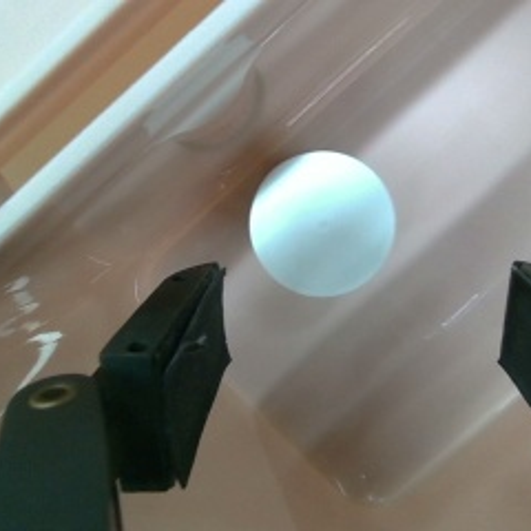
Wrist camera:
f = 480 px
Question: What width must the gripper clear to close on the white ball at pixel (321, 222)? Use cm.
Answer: 4.0 cm

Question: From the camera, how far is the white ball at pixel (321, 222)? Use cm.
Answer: Roughly 13.2 cm.

